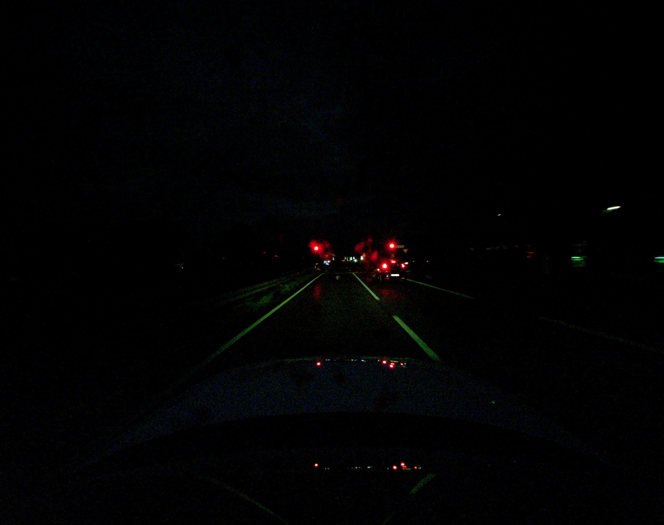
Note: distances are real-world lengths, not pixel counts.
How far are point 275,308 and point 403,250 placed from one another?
29225 millimetres

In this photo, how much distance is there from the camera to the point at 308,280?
722 inches

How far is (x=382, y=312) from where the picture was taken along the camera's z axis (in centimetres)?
715

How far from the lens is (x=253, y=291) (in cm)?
873

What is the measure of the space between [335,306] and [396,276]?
26.8 feet

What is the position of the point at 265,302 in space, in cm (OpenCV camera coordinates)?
(-239, 139, 837)

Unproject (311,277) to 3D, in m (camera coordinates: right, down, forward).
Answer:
(-2.13, 1.42, 21.20)

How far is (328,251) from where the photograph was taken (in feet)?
197

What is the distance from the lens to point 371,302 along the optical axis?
8816 millimetres

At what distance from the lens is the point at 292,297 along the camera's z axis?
10.5m

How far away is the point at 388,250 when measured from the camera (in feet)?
114

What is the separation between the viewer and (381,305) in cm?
820

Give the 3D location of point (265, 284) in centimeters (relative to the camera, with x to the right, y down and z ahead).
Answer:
(-298, 97, 1040)

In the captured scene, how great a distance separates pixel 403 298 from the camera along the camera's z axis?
9700mm
